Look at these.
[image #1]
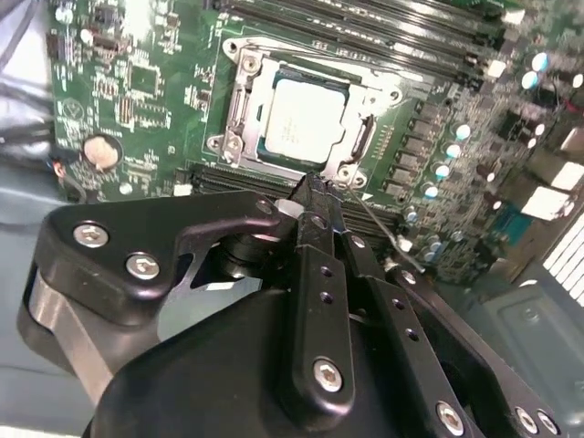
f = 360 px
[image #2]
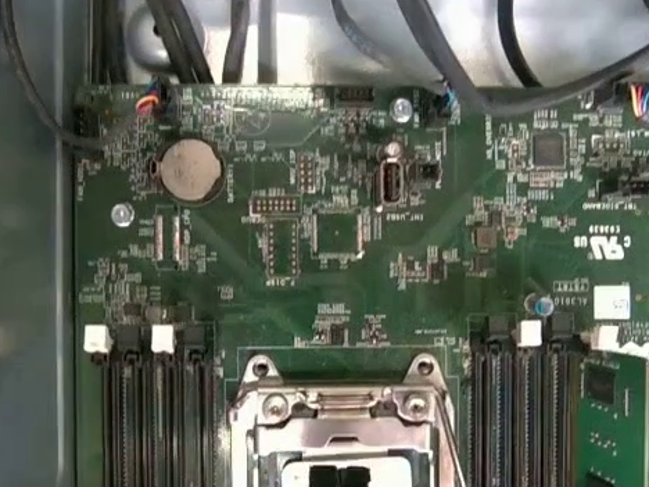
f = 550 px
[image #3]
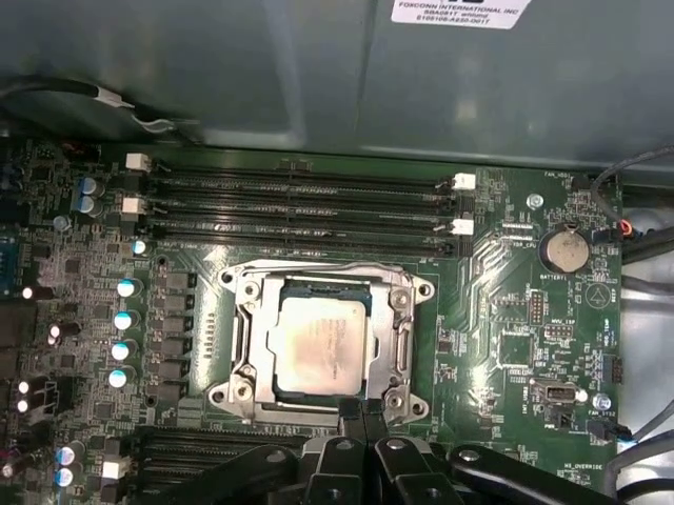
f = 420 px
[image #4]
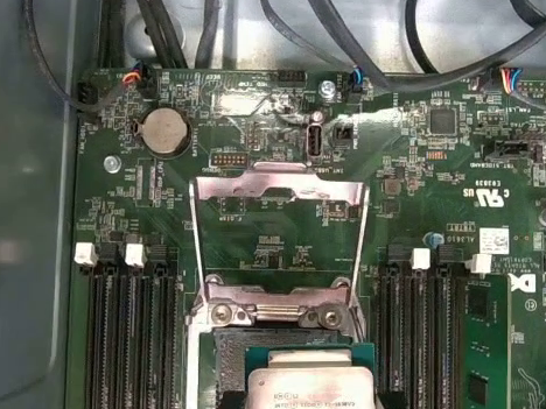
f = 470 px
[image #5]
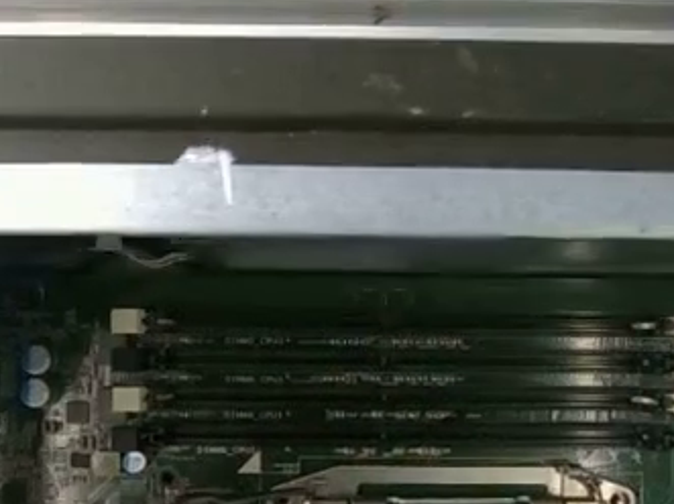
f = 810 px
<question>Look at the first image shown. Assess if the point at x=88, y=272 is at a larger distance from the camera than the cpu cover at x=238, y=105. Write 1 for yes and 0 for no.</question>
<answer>0</answer>
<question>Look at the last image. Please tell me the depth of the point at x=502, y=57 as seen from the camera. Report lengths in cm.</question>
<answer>Approximately 7.9 centimeters.</answer>
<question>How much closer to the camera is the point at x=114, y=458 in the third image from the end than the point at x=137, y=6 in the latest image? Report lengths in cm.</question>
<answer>8.0 centimeters.</answer>
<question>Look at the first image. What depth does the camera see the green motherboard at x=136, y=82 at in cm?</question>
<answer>Approximately 20.4 centimeters.</answer>
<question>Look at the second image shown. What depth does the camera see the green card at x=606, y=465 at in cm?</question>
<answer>Approximately 16.8 centimeters.</answer>
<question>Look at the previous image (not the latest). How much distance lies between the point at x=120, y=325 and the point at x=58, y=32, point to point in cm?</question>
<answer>Approximately 12.6 centimeters.</answer>
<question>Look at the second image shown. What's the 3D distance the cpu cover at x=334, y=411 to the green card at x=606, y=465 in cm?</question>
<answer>Approximately 8.6 centimeters.</answer>
